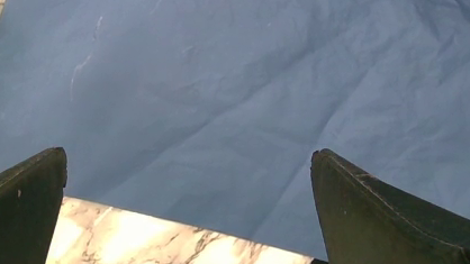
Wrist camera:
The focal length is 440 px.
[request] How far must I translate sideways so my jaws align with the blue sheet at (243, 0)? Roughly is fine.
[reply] Right: 4 centimeters
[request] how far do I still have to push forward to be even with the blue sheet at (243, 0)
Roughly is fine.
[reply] 22 centimeters
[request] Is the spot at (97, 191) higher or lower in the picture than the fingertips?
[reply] Lower
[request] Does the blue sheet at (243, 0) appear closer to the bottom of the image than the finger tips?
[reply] No
